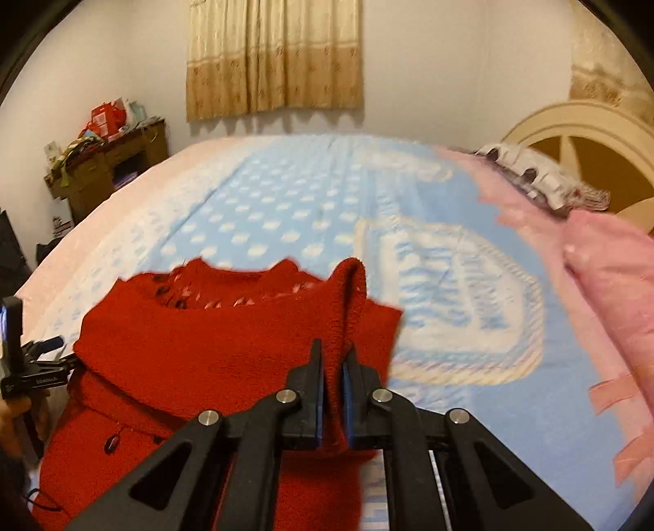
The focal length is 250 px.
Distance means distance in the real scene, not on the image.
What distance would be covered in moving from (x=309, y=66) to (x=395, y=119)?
0.80 meters

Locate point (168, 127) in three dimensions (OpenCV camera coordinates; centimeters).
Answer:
(-156.1, -149.7, 172.5)

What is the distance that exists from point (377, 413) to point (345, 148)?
3.138 feet

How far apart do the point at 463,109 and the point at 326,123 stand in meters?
1.15

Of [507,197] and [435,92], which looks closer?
[507,197]

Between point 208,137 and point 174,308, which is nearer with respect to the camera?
point 174,308

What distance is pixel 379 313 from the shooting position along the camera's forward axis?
274mm

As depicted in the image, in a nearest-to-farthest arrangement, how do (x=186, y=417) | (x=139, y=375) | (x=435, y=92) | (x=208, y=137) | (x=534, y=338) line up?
1. (x=186, y=417)
2. (x=139, y=375)
3. (x=534, y=338)
4. (x=435, y=92)
5. (x=208, y=137)

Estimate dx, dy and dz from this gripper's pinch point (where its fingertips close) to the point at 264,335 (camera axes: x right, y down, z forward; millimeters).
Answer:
(-57, 10, 80)

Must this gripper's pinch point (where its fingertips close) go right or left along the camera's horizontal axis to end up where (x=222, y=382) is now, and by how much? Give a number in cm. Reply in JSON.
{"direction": "left", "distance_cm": 8.8}

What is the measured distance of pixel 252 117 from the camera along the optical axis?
5.631 ft

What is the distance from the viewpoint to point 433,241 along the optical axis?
404 mm

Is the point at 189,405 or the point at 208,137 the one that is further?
the point at 208,137

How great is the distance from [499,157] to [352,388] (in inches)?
45.88

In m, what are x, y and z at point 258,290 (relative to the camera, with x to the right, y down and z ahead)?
(-0.088, 0.010, 0.304)

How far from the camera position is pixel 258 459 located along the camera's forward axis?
0.05 metres

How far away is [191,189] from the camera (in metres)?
0.58

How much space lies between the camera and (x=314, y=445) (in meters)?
0.06

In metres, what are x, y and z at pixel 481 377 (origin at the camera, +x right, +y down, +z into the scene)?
(0.165, 0.104, 0.224)

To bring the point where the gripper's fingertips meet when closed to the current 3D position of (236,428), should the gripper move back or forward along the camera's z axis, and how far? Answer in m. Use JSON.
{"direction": "back", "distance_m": 0.067}

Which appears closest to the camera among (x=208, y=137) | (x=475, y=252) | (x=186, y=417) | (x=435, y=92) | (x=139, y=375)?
(x=186, y=417)

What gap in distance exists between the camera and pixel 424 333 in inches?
10.79

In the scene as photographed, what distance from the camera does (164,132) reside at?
1.68 meters

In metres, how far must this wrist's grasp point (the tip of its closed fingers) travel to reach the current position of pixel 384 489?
0.14

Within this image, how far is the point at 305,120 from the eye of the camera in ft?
5.68

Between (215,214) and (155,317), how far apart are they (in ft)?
0.97

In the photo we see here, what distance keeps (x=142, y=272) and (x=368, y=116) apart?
1953 millimetres
